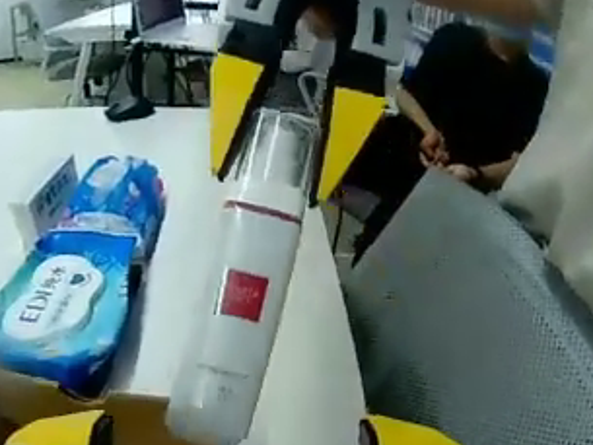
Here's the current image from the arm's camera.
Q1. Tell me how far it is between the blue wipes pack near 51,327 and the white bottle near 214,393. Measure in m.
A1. 0.216

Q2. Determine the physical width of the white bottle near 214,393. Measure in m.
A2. 0.024

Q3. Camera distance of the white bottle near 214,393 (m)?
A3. 0.125

